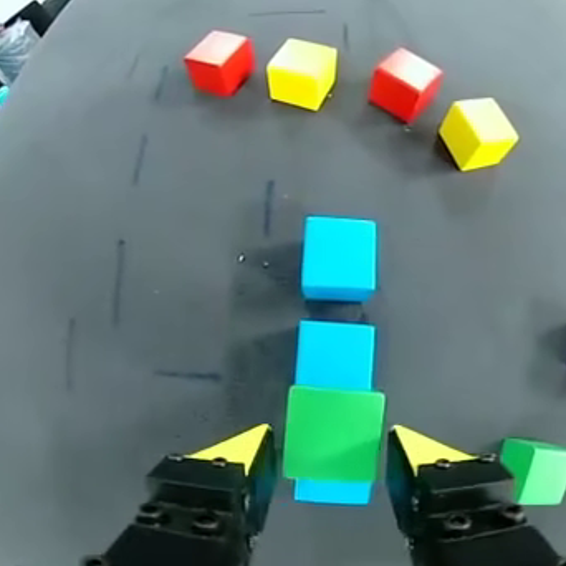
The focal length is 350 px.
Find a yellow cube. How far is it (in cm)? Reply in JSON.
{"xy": [302, 71], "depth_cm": 15.9}
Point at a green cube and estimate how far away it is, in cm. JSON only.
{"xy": [335, 424], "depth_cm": 10.2}
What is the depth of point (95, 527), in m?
0.139
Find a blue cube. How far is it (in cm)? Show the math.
Position in the image: (338, 273)
Opposite edges: (304, 258), (376, 261)
Span in the image = √((376 − 304)² + (261 − 258)²) = 72 px
Real span ≈ 3.0 cm
Distance from the camera = focal length × real span / span in the image = 350 × 3.0 / 72 = 14.6 cm
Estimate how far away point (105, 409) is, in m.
0.153
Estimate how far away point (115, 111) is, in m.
0.185
